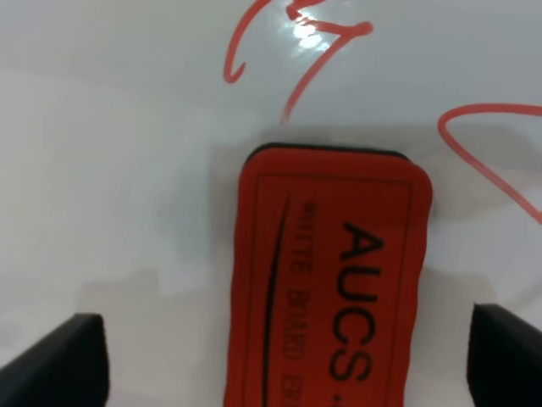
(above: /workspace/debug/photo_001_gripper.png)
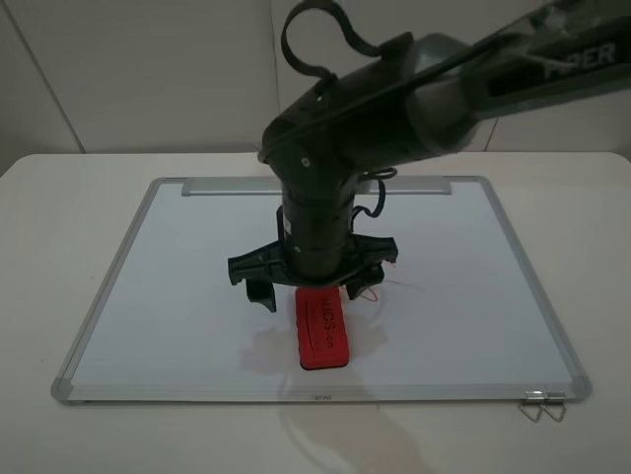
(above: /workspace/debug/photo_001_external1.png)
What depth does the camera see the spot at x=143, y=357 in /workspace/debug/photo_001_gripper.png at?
about 19.1cm

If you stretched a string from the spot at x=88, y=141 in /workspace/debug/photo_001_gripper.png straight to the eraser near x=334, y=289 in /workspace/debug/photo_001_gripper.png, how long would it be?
about 9.5cm

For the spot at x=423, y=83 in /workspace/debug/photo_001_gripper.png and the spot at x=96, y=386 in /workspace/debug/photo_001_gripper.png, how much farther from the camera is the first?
about 5.9cm

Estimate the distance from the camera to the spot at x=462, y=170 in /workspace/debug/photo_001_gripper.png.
about 17.7cm

